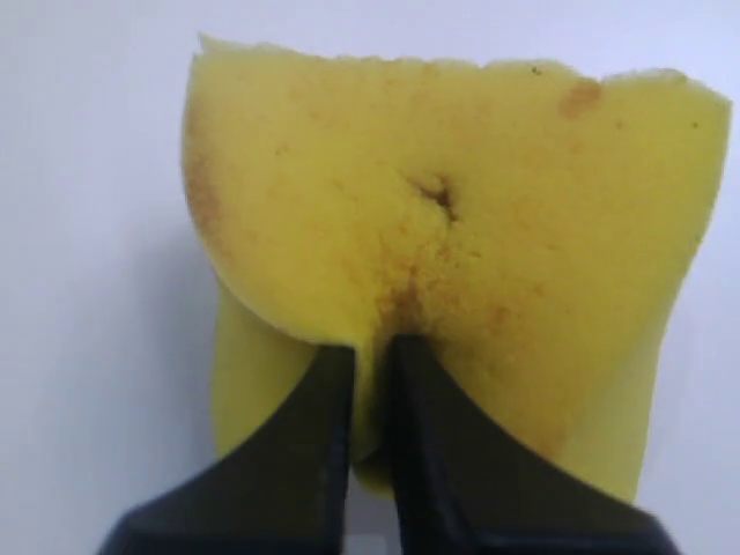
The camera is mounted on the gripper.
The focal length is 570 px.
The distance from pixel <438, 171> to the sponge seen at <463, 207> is 1 centimeter.
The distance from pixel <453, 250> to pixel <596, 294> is 3 centimeters.
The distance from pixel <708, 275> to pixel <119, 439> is 19 centimeters.
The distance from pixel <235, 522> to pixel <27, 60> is 22 centimeters.
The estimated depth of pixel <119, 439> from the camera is 18 centimeters.
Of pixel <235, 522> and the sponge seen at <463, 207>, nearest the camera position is pixel <235, 522>.
